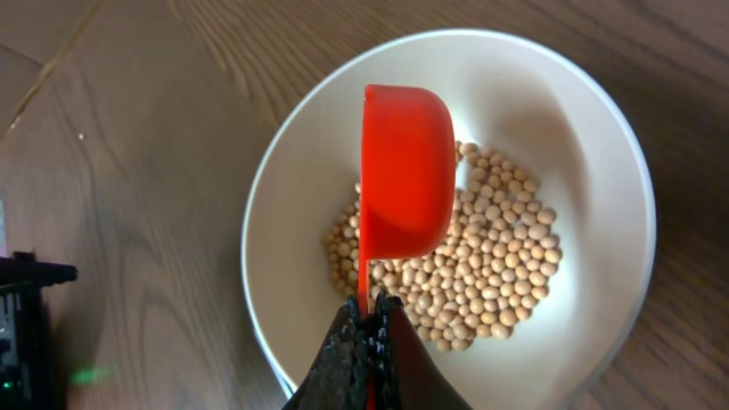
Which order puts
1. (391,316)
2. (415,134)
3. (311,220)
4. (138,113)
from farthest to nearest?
(138,113)
(311,220)
(415,134)
(391,316)

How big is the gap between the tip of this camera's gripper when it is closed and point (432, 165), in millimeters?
53

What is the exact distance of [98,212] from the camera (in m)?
0.458

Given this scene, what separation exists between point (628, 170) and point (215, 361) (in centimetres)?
30.9

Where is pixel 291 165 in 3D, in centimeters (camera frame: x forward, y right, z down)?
(20.1, -3.8, -2.0)

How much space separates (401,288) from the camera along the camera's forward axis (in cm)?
19.9

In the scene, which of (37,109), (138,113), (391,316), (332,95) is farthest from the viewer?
(37,109)

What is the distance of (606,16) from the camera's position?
0.231 meters

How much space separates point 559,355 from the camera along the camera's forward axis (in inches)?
5.10

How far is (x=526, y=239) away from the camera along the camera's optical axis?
0.178 m

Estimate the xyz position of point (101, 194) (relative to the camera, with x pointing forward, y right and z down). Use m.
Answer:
(0.466, -0.329, -0.011)

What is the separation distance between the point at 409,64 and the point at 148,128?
401 millimetres

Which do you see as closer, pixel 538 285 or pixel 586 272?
pixel 586 272

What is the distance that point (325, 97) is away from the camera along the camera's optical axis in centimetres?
19.2

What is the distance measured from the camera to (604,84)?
0.723 ft

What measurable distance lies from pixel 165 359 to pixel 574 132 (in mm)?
360

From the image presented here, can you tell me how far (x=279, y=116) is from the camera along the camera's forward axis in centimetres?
34.8

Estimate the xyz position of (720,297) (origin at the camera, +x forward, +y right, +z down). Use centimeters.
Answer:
(17.0, 16.7, 4.4)

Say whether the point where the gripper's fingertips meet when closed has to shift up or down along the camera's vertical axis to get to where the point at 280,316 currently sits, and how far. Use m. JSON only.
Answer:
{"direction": "down", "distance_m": 0.019}

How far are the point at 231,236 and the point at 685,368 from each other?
315 mm

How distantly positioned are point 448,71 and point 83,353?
46.0cm

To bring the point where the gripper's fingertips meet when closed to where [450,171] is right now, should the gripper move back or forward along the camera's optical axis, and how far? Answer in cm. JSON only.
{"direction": "forward", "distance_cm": 2.0}

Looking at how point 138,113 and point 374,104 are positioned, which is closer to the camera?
point 374,104

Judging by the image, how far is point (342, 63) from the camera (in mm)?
329

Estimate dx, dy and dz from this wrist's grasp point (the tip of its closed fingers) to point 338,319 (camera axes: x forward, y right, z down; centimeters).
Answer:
(-0.5, -0.5, -0.7)

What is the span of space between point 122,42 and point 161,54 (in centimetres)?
13.2
